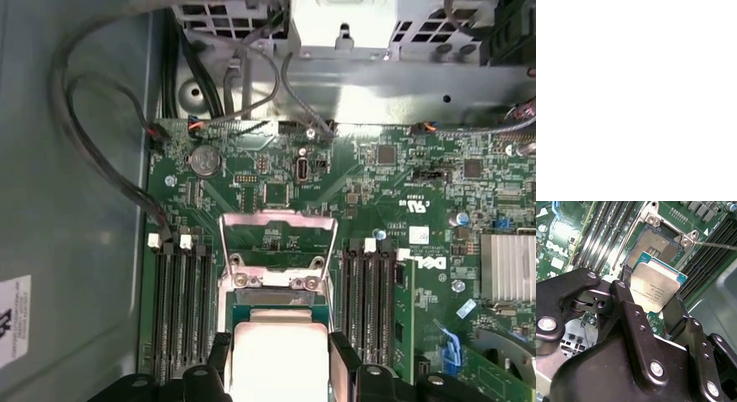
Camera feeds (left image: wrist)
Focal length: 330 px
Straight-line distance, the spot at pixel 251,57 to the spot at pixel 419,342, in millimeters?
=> 231 mm
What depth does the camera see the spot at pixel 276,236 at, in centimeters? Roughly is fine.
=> 22 cm
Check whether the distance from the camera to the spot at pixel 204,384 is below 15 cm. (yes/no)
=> yes
